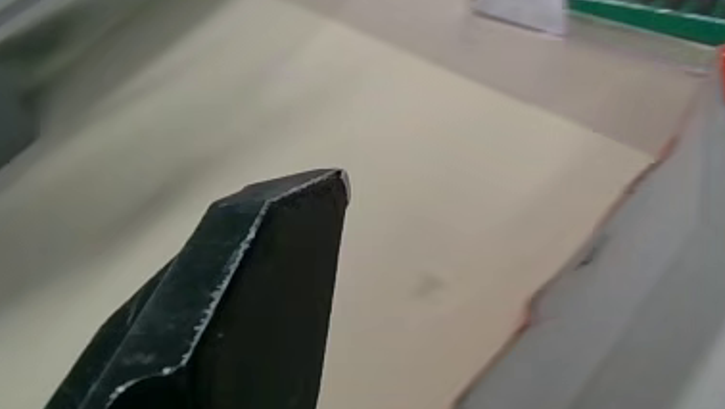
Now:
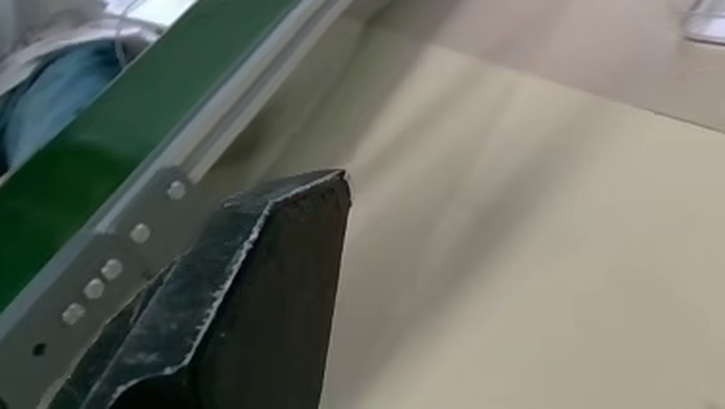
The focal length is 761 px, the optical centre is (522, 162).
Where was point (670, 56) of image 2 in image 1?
[458, 24]
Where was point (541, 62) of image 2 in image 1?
[346, 13]
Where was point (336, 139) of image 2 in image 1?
[139, 48]
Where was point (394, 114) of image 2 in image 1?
[200, 36]
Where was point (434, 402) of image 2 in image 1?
hidden
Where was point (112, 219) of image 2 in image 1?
out of view
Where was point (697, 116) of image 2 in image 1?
[467, 70]
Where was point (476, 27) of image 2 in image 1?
out of view
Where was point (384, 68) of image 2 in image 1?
out of view
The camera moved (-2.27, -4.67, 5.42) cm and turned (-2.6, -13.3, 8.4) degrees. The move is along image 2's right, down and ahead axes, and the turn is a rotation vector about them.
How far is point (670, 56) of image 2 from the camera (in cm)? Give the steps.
In image 1: (458, 24)
Lens distortion: small
Without the rotation = (458, 24) rotated by (2.6, 13.3, -8.4) degrees = (613, -15)
Disparity in y = -15 - 56 = -71 px
Pixels from centre = -15 - 162 = -177 px
Depth = (focal length · move down - pixels from centre · move ahead) / disparity = (761 · (-4.67) - (-177) · 5.42) / (-71) = (-3553.87 - (-959.34)) / (-71) = -2594.53 / (-71) = 36.5 cm
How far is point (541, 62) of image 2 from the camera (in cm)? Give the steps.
In image 1: (346, 13)
Lens distortion: small
Without the rotation = (346, 13) rotated by (2.6, 13.3, -8.4) degrees = (503, -4)
Disparity in y = -4 - 62 = -66 px
Pixels from centre = -4 - 162 = -166 px
Depth = (focal length · move down - pixels from centre · move ahead) / disparity = (761 · (-4.67) - (-166) · 5.42) / (-66) = (-3553.87 - (-899.72)) / (-66) = -2654.15 / (-66) = 40.2 cm
